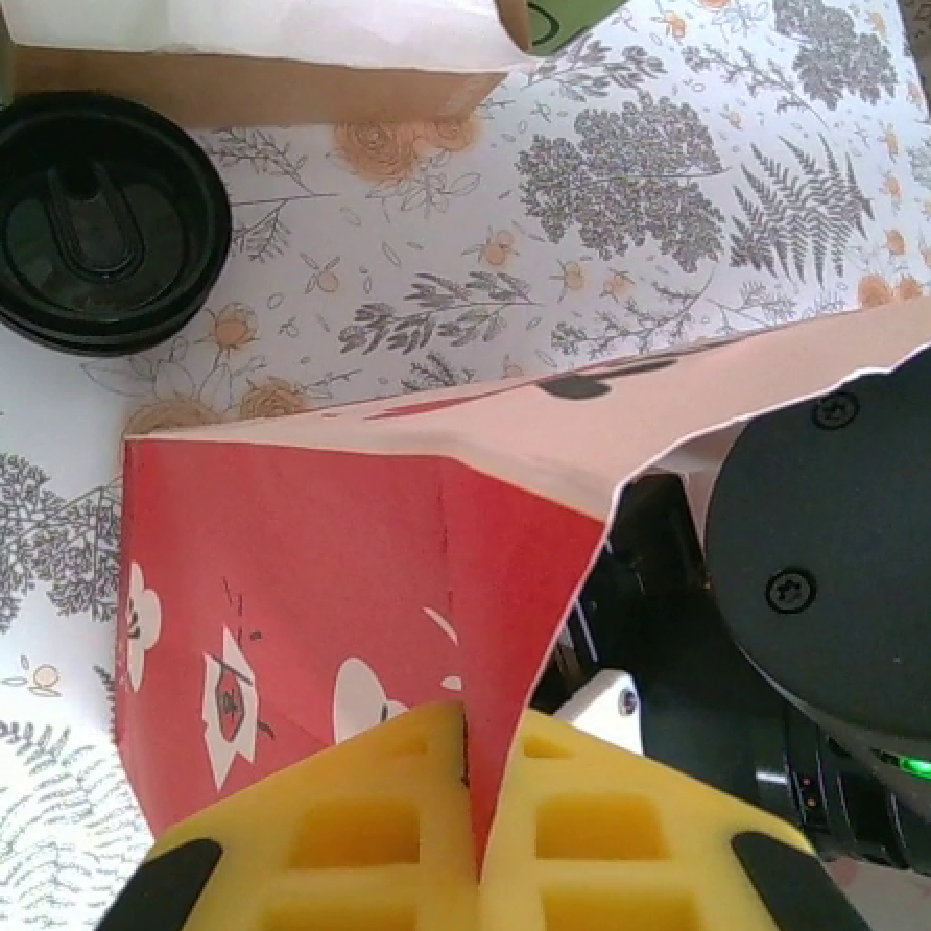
Q: Suppose a toy car drives from the round black lid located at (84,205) straight to the photo's left side. Does it have to cross the middle of the photo?
A: No.
Q: Would a gripper nudging the brown box located at (199,90) straight to the image's vertical midline push it right or left?
A: Right.
Q: With x increasing rightward, is the step dx from the image centre to the brown box located at (199,90) positive?
A: No.
Q: In which direction, right or left, would the round black lid travel across the frame if it were taken away from the middle?
A: Left.
